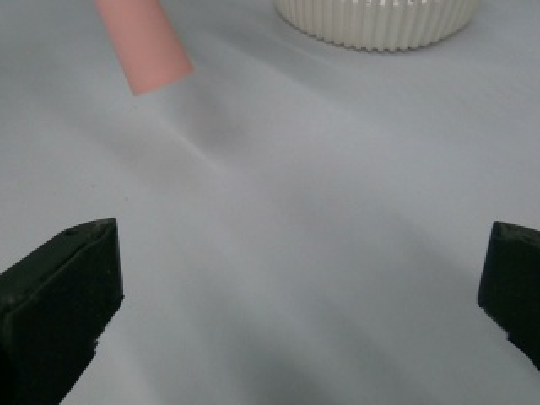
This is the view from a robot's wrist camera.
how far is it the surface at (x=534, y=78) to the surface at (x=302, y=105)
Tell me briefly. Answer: 0.132 meters or so.
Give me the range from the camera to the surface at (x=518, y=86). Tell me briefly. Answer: 0.206 meters, roughly.
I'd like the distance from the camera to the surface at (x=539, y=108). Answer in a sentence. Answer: The surface at (x=539, y=108) sits about 0.195 meters away.
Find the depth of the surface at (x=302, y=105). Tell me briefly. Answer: Around 0.213 meters.
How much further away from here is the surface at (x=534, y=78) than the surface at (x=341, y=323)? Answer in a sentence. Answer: The surface at (x=534, y=78) is farther by 0.073 meters.
